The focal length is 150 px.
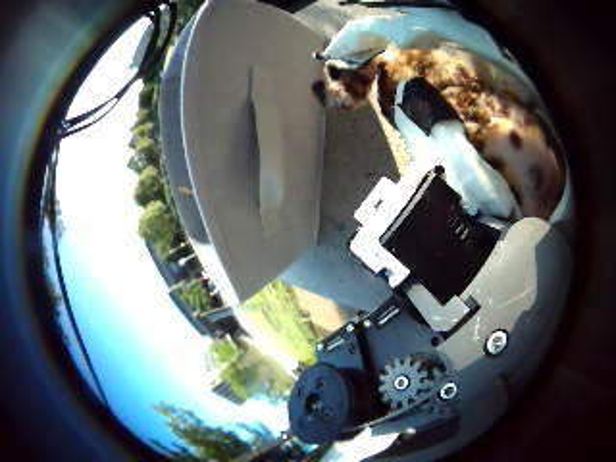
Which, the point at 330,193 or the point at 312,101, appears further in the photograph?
the point at 330,193

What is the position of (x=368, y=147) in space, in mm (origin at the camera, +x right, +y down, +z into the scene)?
(68, -89, 143)

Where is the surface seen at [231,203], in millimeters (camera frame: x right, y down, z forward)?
(-56, -18, 101)

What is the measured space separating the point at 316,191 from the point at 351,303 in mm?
255

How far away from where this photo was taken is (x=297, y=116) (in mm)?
120

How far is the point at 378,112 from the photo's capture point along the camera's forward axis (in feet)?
0.39

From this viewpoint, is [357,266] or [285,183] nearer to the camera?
[285,183]

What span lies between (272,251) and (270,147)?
0.11m

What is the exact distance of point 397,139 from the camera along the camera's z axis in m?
0.12

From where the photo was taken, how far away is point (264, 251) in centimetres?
15.3

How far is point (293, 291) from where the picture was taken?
174.5cm

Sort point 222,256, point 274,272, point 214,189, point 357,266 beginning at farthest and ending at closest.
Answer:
point 357,266
point 274,272
point 222,256
point 214,189

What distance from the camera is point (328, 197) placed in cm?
20.6

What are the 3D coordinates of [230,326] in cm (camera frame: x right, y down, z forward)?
(-325.6, 417.0, 496.8)

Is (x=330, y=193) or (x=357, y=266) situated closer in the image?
(x=330, y=193)

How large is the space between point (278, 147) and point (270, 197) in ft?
0.13

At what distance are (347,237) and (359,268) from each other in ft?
0.20

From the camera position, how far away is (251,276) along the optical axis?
14.8 centimetres

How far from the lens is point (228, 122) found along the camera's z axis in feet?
0.24

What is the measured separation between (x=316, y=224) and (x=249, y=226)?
0.13m

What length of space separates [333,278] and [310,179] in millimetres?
205

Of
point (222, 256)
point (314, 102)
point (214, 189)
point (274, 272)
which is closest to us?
point (214, 189)

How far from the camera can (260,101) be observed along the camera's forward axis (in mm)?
80
